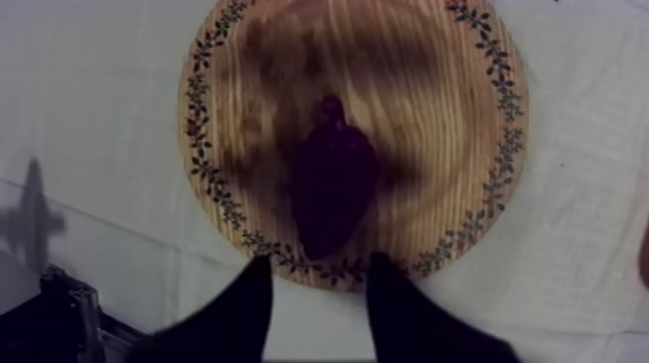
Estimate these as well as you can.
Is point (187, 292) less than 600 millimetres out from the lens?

Yes.

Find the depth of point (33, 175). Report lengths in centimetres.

It's about 37.3 centimetres away.

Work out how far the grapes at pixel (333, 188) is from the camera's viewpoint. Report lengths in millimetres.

270 millimetres or so.

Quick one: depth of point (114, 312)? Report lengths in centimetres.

I'd say 38.3 centimetres.

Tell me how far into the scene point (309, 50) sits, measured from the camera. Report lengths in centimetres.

The depth is 30.2 centimetres.

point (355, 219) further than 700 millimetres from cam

No.

